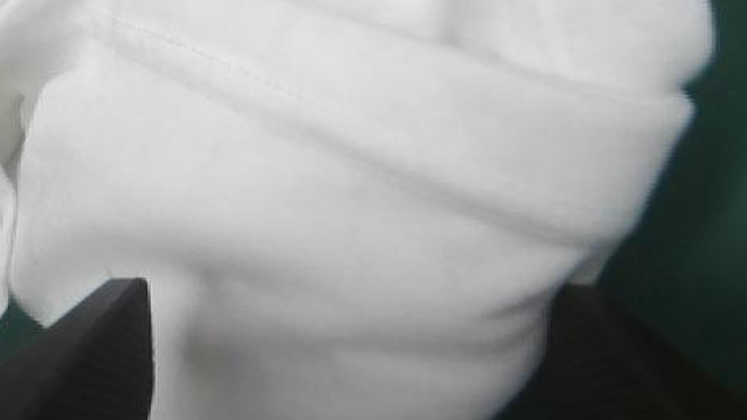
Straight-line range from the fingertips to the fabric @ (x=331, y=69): 4.2 cm.
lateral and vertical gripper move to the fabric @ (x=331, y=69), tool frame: Left: 0.3 cm and up: 3.8 cm.
